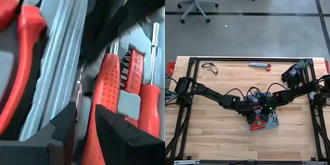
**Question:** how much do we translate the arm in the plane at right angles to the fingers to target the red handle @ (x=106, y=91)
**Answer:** 0.8 inches to the right and 0.3 inches up.

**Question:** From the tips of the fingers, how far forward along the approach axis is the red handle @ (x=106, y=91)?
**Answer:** 0.6 inches.

